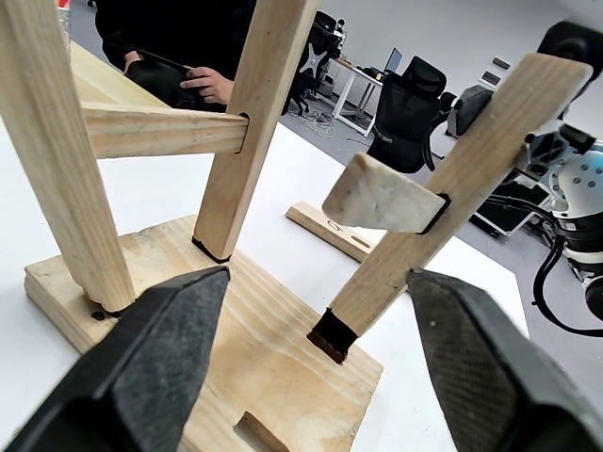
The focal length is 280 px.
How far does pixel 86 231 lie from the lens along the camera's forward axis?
0.136 meters

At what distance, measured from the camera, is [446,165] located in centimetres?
18.2

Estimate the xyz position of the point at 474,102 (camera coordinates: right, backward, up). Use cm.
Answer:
(9.5, -16.5, 8.4)

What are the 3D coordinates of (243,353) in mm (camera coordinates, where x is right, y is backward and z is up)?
(-49, -209, -78)

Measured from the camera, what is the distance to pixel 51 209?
12.9 cm

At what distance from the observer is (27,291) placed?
7.64 inches

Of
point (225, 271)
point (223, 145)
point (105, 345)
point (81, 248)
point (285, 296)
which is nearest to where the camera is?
point (105, 345)

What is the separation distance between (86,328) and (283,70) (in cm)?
20.4

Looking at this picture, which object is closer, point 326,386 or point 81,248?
point 81,248

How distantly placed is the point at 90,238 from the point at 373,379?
8.60 inches

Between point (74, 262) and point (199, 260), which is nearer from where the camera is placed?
point (74, 262)

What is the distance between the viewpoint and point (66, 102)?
0.102m

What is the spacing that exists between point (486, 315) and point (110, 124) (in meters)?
0.157

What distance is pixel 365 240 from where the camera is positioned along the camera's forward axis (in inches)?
16.16

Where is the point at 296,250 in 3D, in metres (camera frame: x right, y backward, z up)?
(-0.018, -0.370, -0.005)

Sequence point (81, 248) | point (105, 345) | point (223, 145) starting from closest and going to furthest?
point (105, 345) < point (81, 248) < point (223, 145)

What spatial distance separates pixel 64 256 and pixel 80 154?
0.238 feet

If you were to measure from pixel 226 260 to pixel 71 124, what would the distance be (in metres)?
0.173

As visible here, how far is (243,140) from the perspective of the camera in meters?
0.212

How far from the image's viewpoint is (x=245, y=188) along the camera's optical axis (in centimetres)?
22.5

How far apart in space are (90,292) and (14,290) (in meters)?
0.080

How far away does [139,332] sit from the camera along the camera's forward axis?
0.057m

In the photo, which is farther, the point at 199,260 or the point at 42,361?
the point at 199,260
